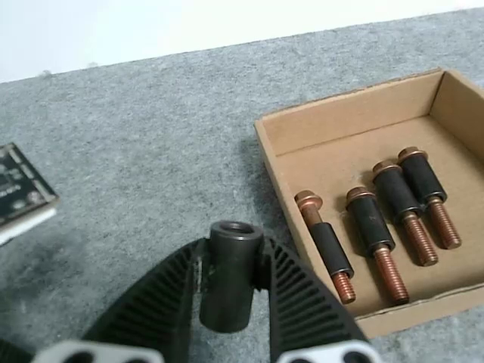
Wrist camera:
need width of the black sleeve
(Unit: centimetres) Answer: Approx. 2 centimetres.
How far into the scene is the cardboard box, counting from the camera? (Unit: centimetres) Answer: Approx. 26 centimetres.
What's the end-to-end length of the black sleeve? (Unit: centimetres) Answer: Approx. 4 centimetres.
